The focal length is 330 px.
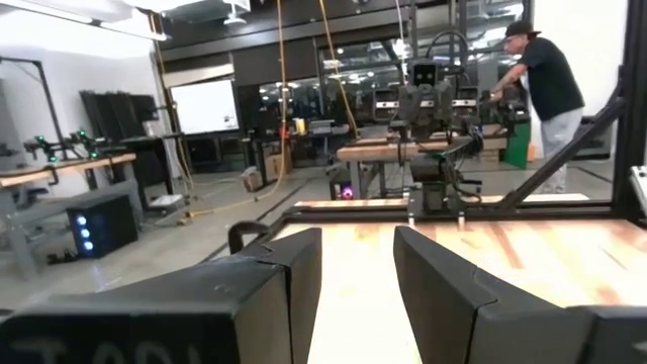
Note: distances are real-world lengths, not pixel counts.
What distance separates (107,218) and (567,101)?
4.219 m

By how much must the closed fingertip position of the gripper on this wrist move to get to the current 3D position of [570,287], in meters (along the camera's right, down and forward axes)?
(0.329, 0.123, 0.341)

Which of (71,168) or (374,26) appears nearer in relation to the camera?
(71,168)

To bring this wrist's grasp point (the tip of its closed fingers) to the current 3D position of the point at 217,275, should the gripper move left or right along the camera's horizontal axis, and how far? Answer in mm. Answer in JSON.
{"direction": "left", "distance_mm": 28}

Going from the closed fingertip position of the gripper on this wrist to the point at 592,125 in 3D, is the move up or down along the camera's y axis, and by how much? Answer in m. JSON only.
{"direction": "up", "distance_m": 0.134}

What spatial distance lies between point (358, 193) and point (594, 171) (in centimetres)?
302.6

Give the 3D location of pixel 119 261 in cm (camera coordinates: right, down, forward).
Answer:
(-185.0, 68.1, 290.1)

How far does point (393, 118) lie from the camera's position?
0.620 m

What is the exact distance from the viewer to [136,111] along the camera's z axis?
4573mm

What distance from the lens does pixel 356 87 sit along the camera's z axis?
476.9 centimetres

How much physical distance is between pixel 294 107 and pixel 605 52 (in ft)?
12.753

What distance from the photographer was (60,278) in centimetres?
268.2

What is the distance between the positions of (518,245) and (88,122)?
4959 millimetres

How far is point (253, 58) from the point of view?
4.905m

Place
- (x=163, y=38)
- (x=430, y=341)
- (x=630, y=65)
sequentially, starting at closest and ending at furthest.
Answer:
(x=430, y=341), (x=630, y=65), (x=163, y=38)

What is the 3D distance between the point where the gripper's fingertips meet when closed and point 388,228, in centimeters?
65.2

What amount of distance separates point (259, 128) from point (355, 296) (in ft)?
15.914

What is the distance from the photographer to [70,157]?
11.760ft

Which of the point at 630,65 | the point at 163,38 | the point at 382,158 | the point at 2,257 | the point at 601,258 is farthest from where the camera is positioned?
the point at 163,38

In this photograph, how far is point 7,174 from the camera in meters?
2.756

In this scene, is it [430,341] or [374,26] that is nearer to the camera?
[430,341]

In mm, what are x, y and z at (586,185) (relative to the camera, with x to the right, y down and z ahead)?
(2559, 3, 3188)

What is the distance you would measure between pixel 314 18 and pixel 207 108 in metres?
2.168

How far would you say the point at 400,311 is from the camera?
1.449 ft

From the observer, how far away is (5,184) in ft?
8.255

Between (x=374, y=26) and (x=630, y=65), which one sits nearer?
(x=630, y=65)

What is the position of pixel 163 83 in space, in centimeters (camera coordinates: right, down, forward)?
(-255.5, -159.1, 508.3)
